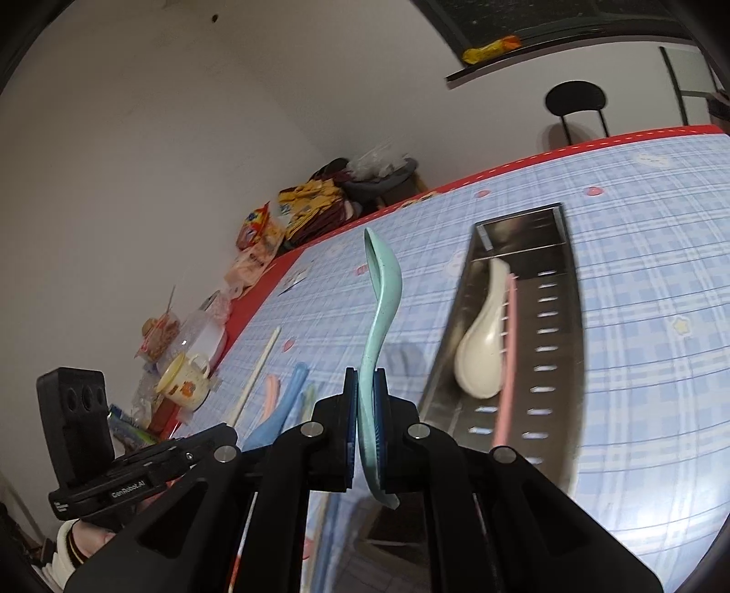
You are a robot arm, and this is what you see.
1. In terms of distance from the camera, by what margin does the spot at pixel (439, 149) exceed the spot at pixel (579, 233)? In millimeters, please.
856 millimeters
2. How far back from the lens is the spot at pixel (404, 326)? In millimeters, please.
281 millimeters
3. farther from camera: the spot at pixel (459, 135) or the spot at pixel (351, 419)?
the spot at pixel (459, 135)
